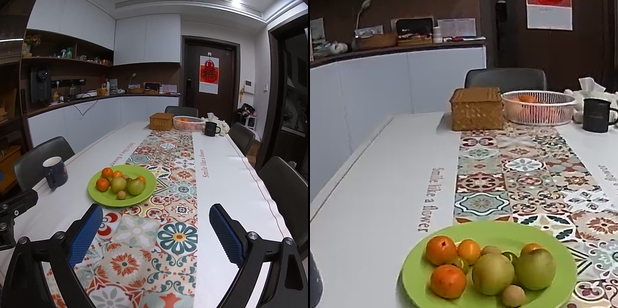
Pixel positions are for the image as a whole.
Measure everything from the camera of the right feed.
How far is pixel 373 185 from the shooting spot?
750 millimetres

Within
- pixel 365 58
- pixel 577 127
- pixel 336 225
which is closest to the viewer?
pixel 336 225

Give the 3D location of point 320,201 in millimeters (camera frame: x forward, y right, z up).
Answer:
(688, -294, -89)

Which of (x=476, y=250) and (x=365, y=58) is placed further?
(x=365, y=58)

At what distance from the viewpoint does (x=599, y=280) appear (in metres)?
0.42

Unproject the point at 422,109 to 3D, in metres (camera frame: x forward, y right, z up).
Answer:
(2.196, -0.250, 0.279)

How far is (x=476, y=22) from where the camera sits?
2278mm

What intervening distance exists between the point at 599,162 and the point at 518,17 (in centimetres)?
192.4

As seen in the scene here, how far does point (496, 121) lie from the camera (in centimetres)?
110.2

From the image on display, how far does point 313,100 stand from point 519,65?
4.869ft

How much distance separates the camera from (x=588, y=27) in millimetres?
2448

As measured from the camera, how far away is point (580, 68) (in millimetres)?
2558

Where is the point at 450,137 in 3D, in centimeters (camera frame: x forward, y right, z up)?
(104.7, -3.8, 4.9)

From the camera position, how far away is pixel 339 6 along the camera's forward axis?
88.29 inches

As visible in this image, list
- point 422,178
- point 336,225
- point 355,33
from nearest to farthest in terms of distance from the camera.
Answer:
point 336,225
point 422,178
point 355,33

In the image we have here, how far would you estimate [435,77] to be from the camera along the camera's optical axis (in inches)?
84.25

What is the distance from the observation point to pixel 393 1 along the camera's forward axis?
223.9 centimetres

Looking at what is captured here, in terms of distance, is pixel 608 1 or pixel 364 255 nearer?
pixel 364 255

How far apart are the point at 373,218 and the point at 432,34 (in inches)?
73.30

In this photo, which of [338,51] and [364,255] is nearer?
[364,255]

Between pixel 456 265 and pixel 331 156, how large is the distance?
5.462 ft

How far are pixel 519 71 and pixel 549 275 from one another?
1.34 metres

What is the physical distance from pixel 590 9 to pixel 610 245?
94.03 inches
